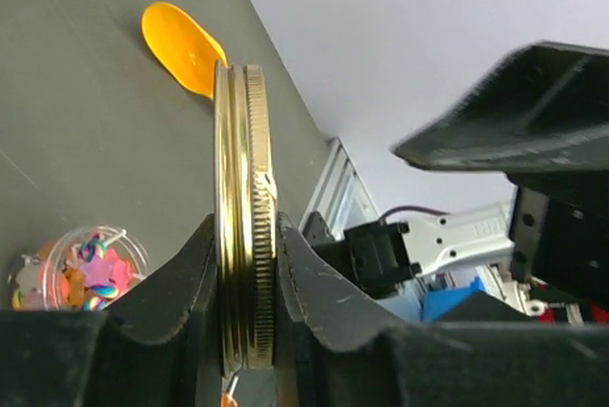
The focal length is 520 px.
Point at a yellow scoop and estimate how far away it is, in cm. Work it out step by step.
Location: (188, 52)
Opposite edges: (164, 68), (203, 29)
Apparent size = √((203 − 164)² + (68 − 29)²) = 55 px
True size ≈ 6.1 cm
Distance from the camera = focal length × true size / apparent size = 520 × 6.1 / 55 = 57.7 cm
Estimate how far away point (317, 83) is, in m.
0.85
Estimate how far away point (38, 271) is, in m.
0.32
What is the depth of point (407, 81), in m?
0.80
